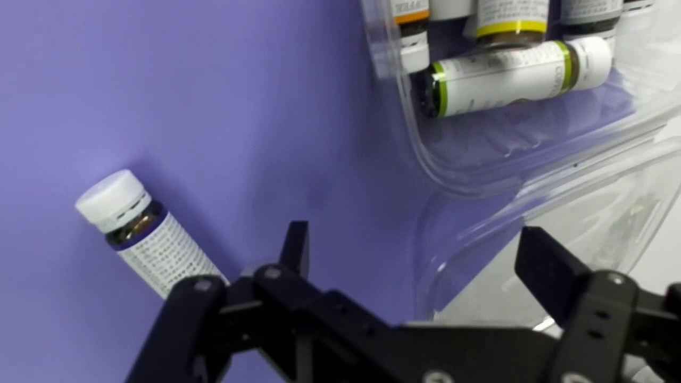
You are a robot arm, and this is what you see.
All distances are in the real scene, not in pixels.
Going straight from the spot at pixel (419, 258) to the spot at pixel (129, 175) covers 15cm.
Seen from the camera, the spot at pixel (291, 73) lies at a depth of 16cm.
When the spot at pixel (221, 185) and the spot at pixel (129, 175) are compared by camera distance, the farther is the spot at pixel (221, 185).
Straight-line distance, the spot at pixel (271, 44) to the spot at pixel (221, 185): 6cm.
From where the picture was taken, the spot at pixel (419, 258) is about 22cm away.
The spot at pixel (291, 73) and the spot at pixel (44, 117) are 9cm apart.
From the viewpoint of this photo, the spot at pixel (44, 117) is 14cm away.
The camera depth at the spot at pixel (271, 44) is 16cm.
